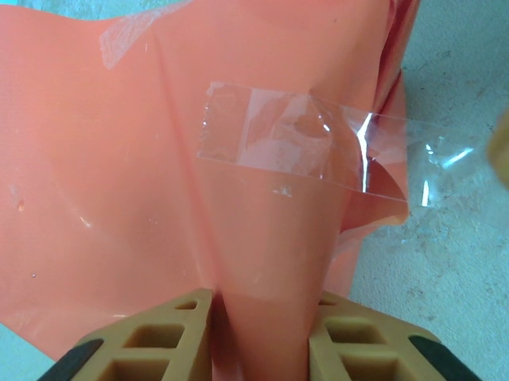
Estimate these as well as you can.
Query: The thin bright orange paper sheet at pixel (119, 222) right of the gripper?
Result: no
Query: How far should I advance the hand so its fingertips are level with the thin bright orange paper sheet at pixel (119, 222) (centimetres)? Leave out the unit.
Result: 3.1
